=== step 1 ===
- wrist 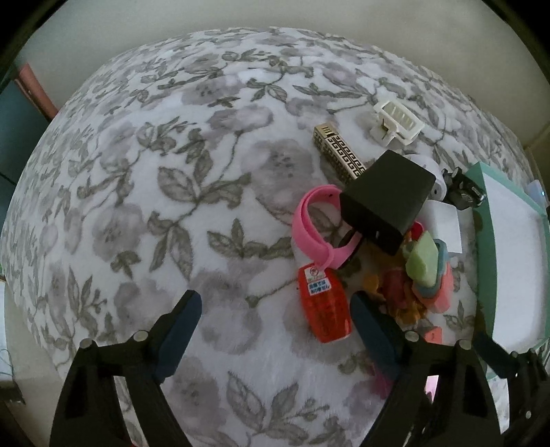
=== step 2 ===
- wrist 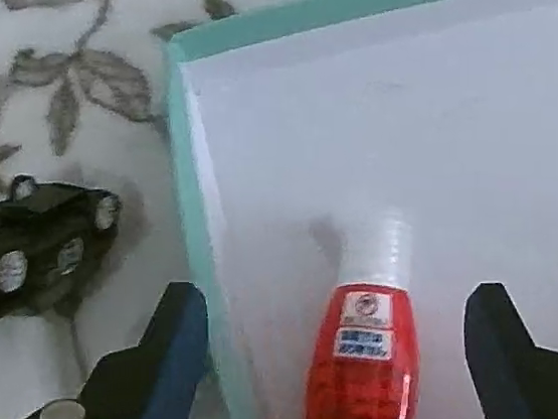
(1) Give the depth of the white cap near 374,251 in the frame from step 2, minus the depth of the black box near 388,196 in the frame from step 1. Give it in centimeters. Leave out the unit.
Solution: 5.9
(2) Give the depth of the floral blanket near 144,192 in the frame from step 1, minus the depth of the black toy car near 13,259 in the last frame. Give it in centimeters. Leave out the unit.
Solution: 2.2
